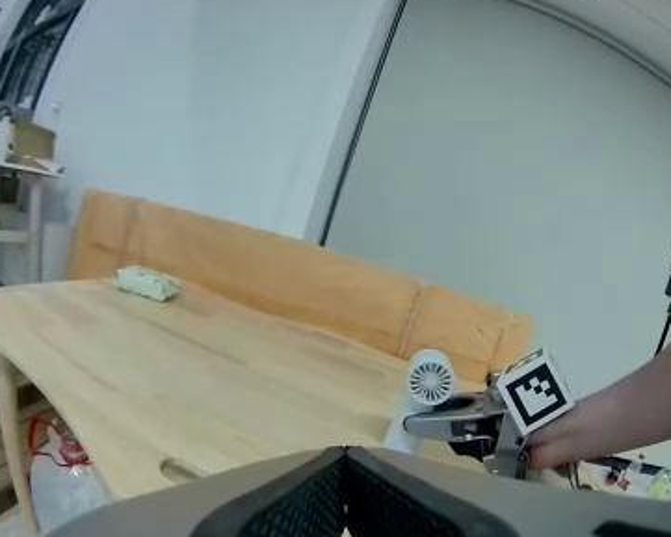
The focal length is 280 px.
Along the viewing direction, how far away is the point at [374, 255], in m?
About 1.180 m
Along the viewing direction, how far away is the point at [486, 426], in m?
About 0.260 m
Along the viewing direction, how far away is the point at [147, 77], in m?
About 1.174 m
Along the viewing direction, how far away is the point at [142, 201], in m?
About 1.085 m
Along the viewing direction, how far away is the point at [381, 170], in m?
About 1.176 m
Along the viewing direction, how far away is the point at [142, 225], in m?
About 1.077 m
